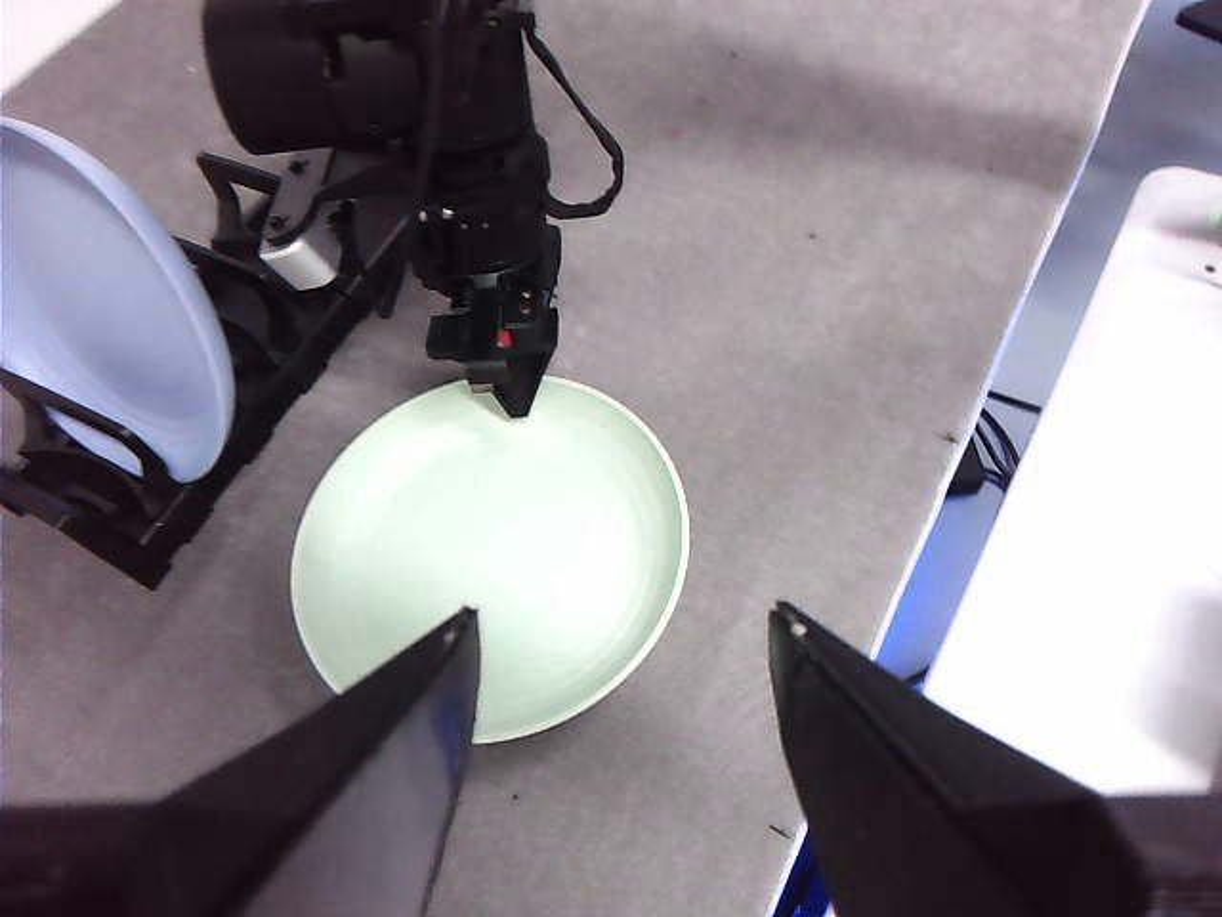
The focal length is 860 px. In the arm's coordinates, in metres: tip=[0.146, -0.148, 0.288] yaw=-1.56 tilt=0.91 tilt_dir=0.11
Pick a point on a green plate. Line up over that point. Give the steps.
Green plate: at (499, 554)
Spot straight below the gripper: (712, 864)
Error right in the image ≈ -0.103 m
Error up in the image ≈ 0.148 m
Image right, in the arm's axes = (cos(yaw), sin(yaw)) = (cos(-1.56), sin(-1.56)) = (0.011, -1.000)
Image up, in the arm's axes = (-sin(yaw), cos(yaw)) = (1.000, 0.011)
Move = error right × image right + error up × image up = -0.103 × (0.011, -1.000) + 0.148 × (1.000, 0.011) = (0.147, 0.105) m
New position = tip + move = (0.146, -0.148) + (0.147, 0.105) = (0.293, -0.043) m
Distance to move = √(0.147² + 0.105²) = 0.181 m
Lined up before moving (within 0.02 m)? 0.181 ≥ 0.02, so no
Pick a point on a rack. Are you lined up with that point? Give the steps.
Rack: at (115, 518)
Spot straight below the gripper: (712, 864)
Error right in the image ≈ -0.309 m
Error up in the image ≈ 0.171 m
Image right, in the arm's axes = (cos(yaw), sin(yaw)) = (cos(-1.56), sin(-1.56)) = (0.011, -1.000)
Image up, in the arm's axes = (-sin(yaw), cos(yaw)) = (1.000, 0.011)
Move = error right × image right + error up × image up = -0.309 × (0.011, -1.000) + 0.171 × (1.000, 0.011) = (0.168, 0.311) m
New position = tip + move = (0.146, -0.148) + (0.168, 0.311) = (0.314, 0.163) m
Distance to move = √(0.168² + 0.311²) = 0.353 m
Lined up (within 0.02 m)? 0.353 ≥ 0.02, so no
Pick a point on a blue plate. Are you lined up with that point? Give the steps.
Blue plate: at (96, 287)
Spot straight below the gripper: (712, 864)
Error right in the image ≈ -0.298 m
Error up in the image ≈ 0.265 m
Image right, in the arm's axes = (cos(yaw), sin(yaw)) = (cos(-1.56), sin(-1.56)) = (0.011, -1.000)
Image up, in the arm's axes = (-sin(yaw), cos(yaw)) = (1.000, 0.011)
Move = error right × image right + error up × image up = -0.298 × (0.011, -1.000) + 0.265 × (1.000, 0.011) = (0.262, 0.301) m
New position = tip + move = (0.146, -0.148) + (0.262, 0.301) = (0.408, 0.153) m
Distance to move = √(0.262² + 0.301²) = 0.399 m
Lined up (within 0.02 m)? 0.399 ≥ 0.02, so no
